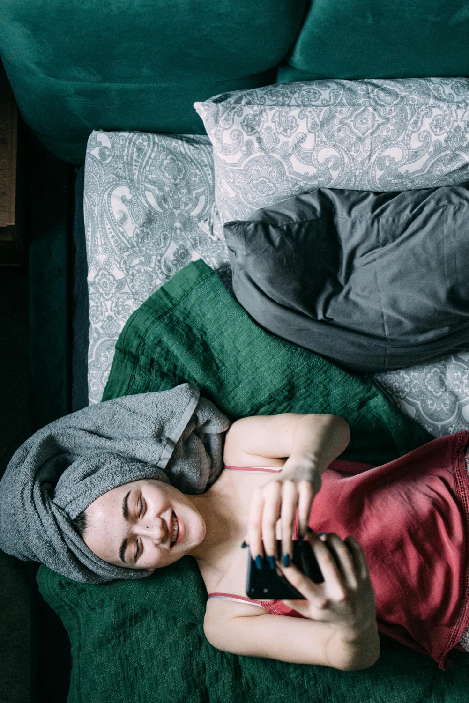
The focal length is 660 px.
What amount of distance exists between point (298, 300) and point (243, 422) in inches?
11.5

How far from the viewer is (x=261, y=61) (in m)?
1.42

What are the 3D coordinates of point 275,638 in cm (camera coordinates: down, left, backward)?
(55, -8, -126)

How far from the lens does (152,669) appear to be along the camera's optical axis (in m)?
1.34

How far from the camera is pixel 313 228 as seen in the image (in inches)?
55.0

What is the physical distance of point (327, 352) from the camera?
1.46 m

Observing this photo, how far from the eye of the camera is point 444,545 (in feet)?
4.60

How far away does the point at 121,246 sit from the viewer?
5.10 feet

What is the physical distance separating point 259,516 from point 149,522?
260 mm

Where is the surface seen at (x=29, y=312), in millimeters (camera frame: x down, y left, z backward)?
(-106, 554, -1775)

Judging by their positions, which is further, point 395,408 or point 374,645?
point 395,408

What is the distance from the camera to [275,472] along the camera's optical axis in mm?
1380

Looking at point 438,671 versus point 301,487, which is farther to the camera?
point 438,671

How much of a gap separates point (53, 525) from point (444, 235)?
983 millimetres

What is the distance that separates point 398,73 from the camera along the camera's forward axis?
4.85 ft

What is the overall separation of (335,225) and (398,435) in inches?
19.6

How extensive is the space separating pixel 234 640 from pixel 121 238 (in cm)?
92

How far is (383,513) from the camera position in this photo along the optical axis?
1.39 m

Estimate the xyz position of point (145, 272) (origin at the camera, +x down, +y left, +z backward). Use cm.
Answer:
(-19, 21, -155)

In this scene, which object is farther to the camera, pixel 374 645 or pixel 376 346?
pixel 376 346

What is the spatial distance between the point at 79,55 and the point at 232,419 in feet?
2.77
